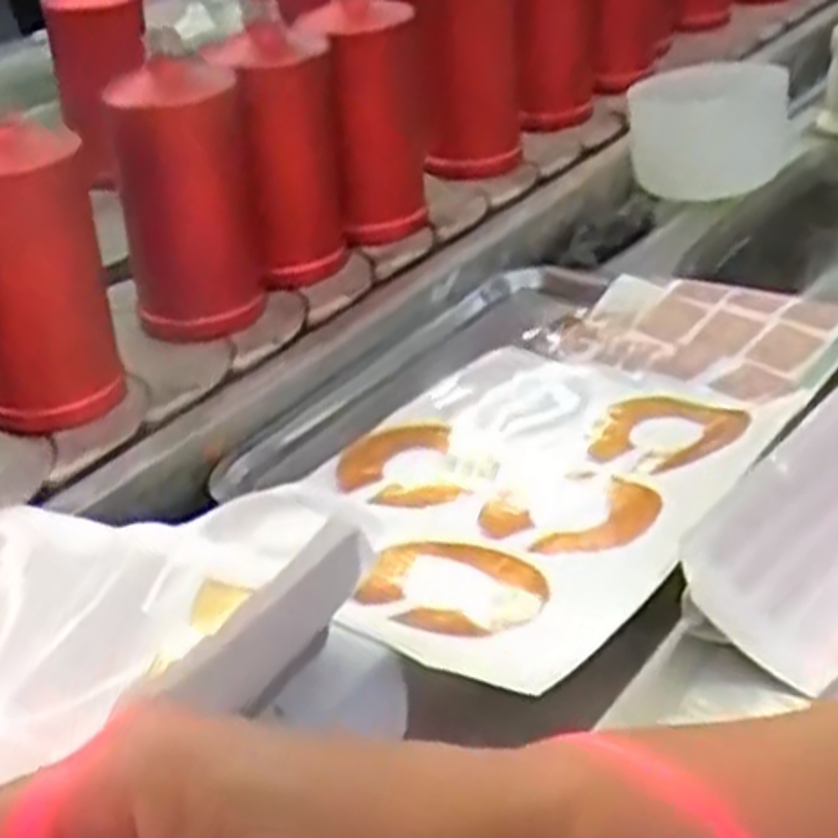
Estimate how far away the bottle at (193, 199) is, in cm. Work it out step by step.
Edge pixels: (164, 55), (204, 340)
Physical span ≈ 19.3 cm
Span in pixels = √((204 - 164)² + (340 - 55)²) = 288 px
Focal length ≈ 1200 px
Depth = focal length · physical span / span in pixels = 1200 · 19.3 / 288 = 80.4 cm
